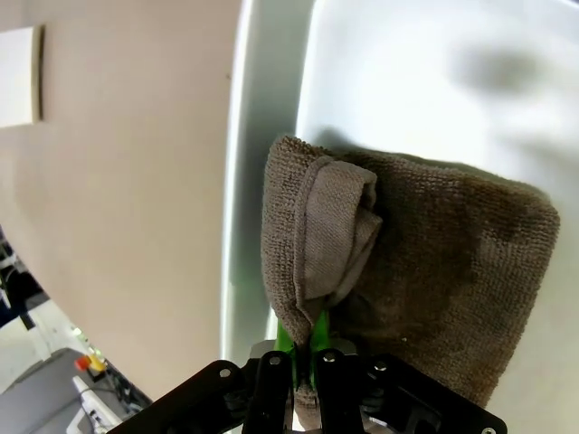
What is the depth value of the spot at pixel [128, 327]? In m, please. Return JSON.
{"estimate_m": 0.305}

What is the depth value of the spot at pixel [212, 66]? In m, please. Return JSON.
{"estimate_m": 0.149}

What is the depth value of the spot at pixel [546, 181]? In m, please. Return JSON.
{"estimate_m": 0.094}

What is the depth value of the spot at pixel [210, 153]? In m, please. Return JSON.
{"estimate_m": 0.167}

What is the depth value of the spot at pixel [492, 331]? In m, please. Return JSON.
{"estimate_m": 0.106}

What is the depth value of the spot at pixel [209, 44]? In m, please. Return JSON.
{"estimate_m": 0.146}

